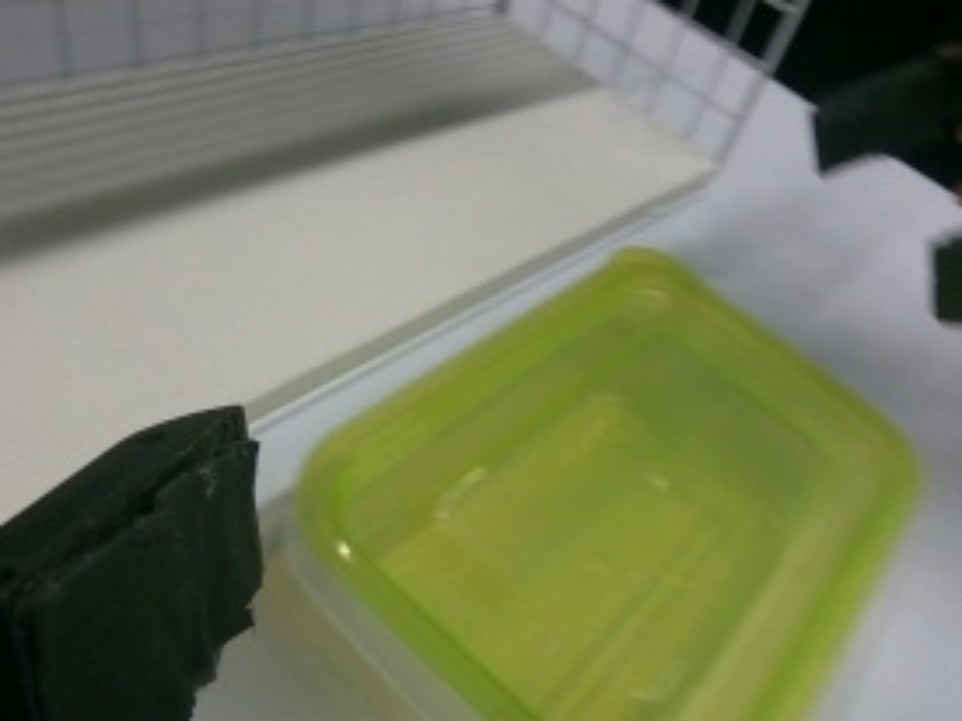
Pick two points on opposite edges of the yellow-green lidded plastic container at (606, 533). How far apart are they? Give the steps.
True span ≈ 11.4 cm
Edge pixels: (462, 357), (816, 695)
Span in pixels = √((816 - 462)² + (695 - 357)²) = 489 px
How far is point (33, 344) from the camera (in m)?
0.194
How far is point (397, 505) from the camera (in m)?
0.212
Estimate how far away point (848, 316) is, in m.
0.351
